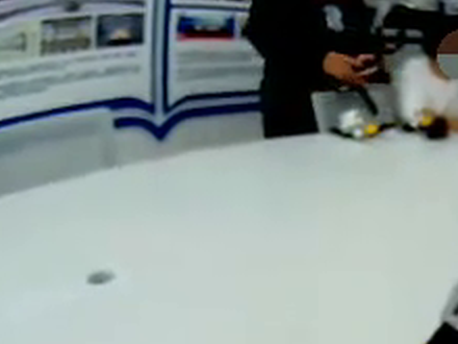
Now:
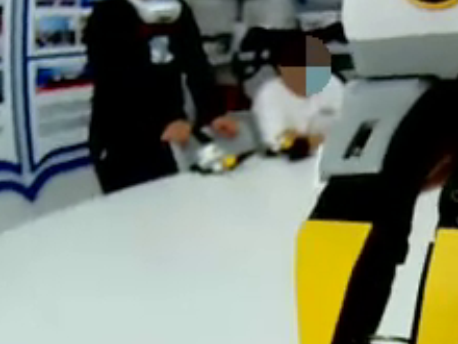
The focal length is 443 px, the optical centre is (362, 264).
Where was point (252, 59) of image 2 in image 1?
[396, 36]
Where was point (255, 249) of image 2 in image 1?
[400, 211]
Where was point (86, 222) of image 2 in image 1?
[229, 163]
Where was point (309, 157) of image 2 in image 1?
[446, 137]
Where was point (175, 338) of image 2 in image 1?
[327, 275]
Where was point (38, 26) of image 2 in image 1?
out of view
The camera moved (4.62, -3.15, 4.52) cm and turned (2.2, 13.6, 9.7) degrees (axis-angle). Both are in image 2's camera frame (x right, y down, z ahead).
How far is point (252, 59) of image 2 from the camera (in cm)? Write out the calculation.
Match in image 1: (396, 36)
Lens distortion: too large to triangulate
Depth ≈ 245.0 cm
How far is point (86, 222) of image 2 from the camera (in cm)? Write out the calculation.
Match in image 1: (229, 163)
Lens distortion: too large to triangulate
Depth ≈ 85.1 cm
